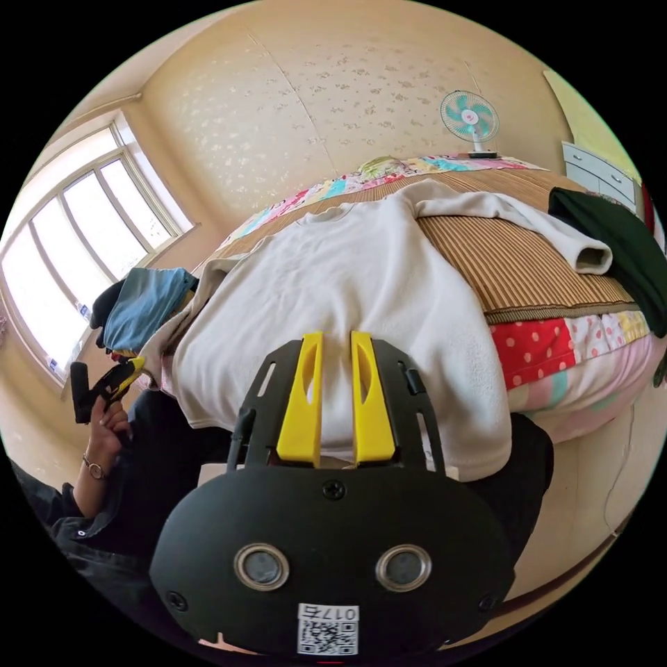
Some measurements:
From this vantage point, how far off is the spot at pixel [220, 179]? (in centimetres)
It's 135.6 cm away.
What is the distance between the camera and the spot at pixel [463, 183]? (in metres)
About 0.431 m from the camera.
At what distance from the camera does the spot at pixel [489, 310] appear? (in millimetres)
Estimated at 152 mm.
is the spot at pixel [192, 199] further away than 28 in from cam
yes
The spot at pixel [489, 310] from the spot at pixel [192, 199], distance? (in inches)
~100.2 in
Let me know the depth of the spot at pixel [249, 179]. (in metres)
Approximately 1.374 m.
